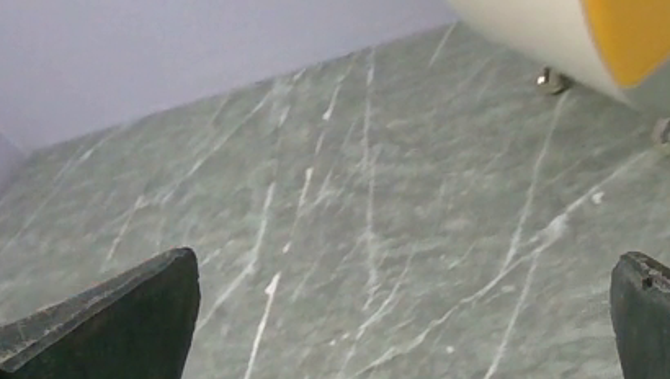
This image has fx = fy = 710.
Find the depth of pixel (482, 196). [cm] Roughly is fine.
52 cm from the camera.
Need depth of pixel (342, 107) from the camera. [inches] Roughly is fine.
Roughly 27 in from the viewpoint.
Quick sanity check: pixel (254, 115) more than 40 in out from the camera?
no
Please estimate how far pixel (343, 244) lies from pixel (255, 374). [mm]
I get 118 mm.
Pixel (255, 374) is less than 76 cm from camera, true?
yes
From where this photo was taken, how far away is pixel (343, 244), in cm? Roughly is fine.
Around 56 cm.
